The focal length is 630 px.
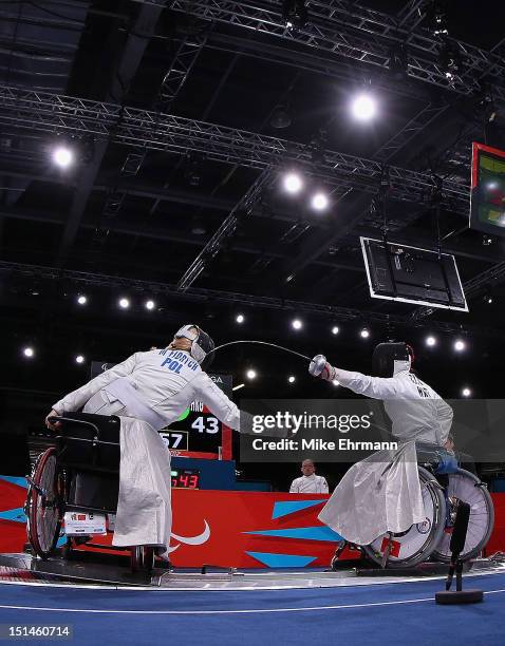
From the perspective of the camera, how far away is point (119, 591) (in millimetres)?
2943

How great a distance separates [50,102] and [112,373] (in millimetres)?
5899

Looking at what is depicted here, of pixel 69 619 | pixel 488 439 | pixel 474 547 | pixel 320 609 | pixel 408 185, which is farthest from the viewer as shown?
pixel 488 439

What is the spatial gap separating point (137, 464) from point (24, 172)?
797 centimetres

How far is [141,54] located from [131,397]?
5.38m

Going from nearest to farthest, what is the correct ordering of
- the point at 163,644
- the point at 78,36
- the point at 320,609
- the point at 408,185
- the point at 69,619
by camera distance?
the point at 163,644
the point at 69,619
the point at 320,609
the point at 78,36
the point at 408,185

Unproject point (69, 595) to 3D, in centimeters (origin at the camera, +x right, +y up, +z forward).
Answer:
(-78, -116, 270)

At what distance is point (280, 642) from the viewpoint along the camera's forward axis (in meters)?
1.87

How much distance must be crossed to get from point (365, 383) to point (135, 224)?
8.65 m

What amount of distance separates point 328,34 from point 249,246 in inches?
215

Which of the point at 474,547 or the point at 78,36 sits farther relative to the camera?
the point at 78,36

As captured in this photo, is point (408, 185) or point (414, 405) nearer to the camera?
point (414, 405)

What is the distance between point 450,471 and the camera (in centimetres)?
456

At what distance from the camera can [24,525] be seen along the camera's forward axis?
18.3ft

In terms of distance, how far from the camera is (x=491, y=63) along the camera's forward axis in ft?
26.0

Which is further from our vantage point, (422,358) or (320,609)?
(422,358)

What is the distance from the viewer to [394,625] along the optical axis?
2.16 m

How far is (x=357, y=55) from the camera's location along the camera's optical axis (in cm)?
805

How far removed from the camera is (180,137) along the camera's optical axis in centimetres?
900

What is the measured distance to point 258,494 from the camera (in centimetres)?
570

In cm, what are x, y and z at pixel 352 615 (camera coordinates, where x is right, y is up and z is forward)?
(38, -111, 240)

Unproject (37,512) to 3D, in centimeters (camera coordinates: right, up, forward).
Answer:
(-116, -103, 342)

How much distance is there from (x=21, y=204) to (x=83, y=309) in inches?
164
